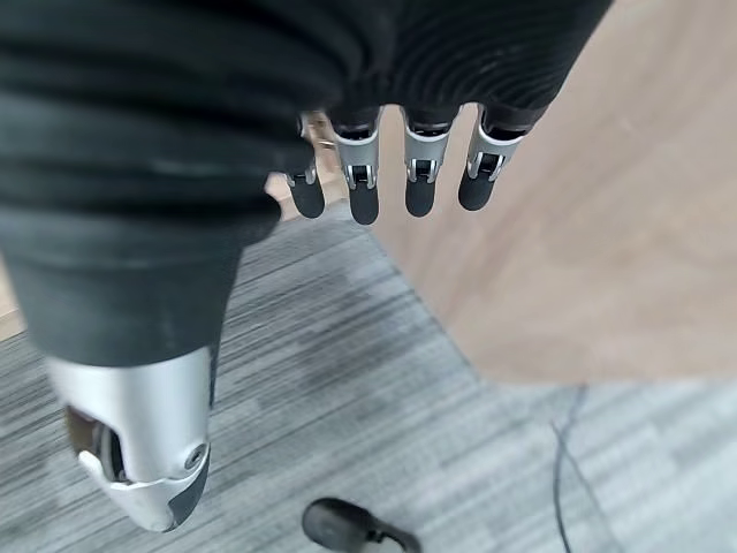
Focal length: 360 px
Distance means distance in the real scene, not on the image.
spatial distance the spot at x=78, y=484 to the spot at x=464, y=220 - 689 millimetres
spatial distance the spot at x=603, y=451 to the spot at x=57, y=431 - 898 millimetres
spatial distance the spot at x=609, y=249 to the spot at x=454, y=512 - 520 millimetres
farther object (the spot at x=57, y=431 | the spot at x=609, y=249) - The spot at x=57, y=431
